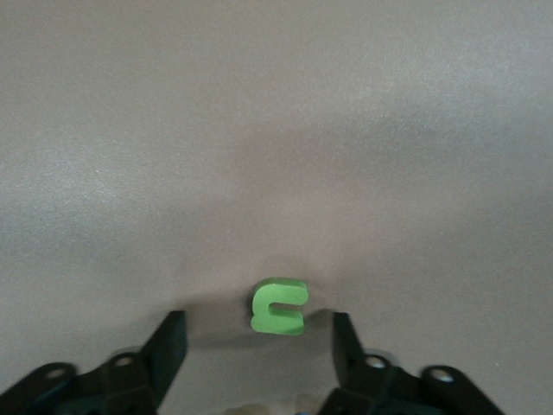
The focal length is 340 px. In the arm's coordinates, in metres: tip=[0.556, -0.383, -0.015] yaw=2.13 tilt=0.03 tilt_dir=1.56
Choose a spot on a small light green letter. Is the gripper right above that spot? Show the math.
Small light green letter: pixel (273, 320)
Where the gripper would land: (258, 337)
Gap right in the picture ≈ 0.007 m
Gap up in the picture ≈ 0.015 m
Picture right, in the arm's axes = (cos(yaw), sin(yaw)) = (cos(2.13), sin(2.13)) = (-0.531, 0.848)
Picture up, in the arm's axes = (-sin(yaw), cos(yaw)) = (-0.848, -0.531)
Move = gap right * picture right + gap up * picture up = 0.007 * (-0.531, 0.848) + 0.015 * (-0.848, -0.531) = (-0.016, -0.002) m
New position = tip + move = (0.556, -0.383) + (-0.016, -0.002) = (0.540, -0.385) m
Distance to move = sqrt((-0.016)^2 + (-0.002)^2) = 0.016 m
Lined up (within 0.02 m)? 0.016 < 0.02, so yes
